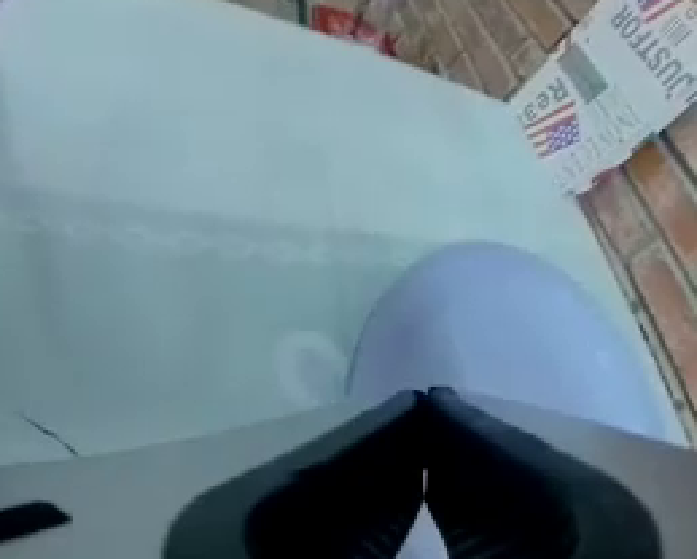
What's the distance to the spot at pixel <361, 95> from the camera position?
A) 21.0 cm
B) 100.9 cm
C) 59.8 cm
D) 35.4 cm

D)

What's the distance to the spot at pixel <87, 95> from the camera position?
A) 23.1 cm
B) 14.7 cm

A)

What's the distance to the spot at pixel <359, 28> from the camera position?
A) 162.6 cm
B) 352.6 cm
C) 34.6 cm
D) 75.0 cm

D)

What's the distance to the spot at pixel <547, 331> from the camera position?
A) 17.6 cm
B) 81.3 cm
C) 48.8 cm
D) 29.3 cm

D)

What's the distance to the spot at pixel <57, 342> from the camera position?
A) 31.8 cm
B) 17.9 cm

B)

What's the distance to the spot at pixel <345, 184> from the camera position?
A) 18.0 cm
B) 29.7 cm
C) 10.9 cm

B)

